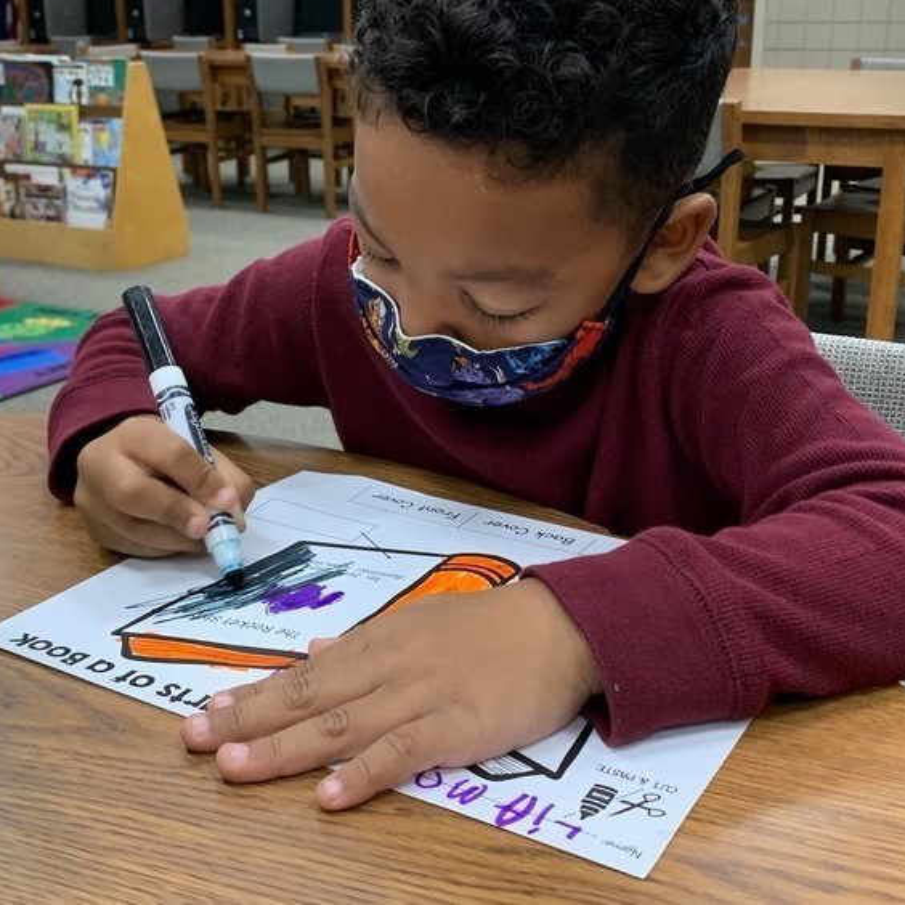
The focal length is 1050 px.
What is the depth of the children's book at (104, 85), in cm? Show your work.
Edge pixels: (106, 59), (106, 107)
True span ≈ 16.6 cm
Span in the image = 107 - 59 = 48 px
Distance = focal length · true span / span in the image = 1050 · 16.6 / 48 = 363.1 cm
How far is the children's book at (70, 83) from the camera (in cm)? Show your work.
Edge pixels: (70, 60), (70, 105)
True span ≈ 15.7 cm
Span in the image = 105 - 60 = 45 px
Distance = focal length · true span / span in the image = 1050 · 15.7 / 45 = 366.3 cm
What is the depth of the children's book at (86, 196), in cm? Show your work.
Edge pixels: (89, 169), (89, 229)
True span ≈ 21.4 cm
Span in the image = 229 - 169 = 60 px
Distance = focal length · true span / span in the image = 1050 · 21.4 / 60 = 374.5 cm
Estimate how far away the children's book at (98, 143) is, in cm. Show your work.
Edge pixels: (101, 118), (101, 168)
True span ≈ 17.5 cm
Span in the image = 168 - 118 = 50 px
Distance = focal length · true span / span in the image = 1050 · 17.5 / 50 = 367.5 cm
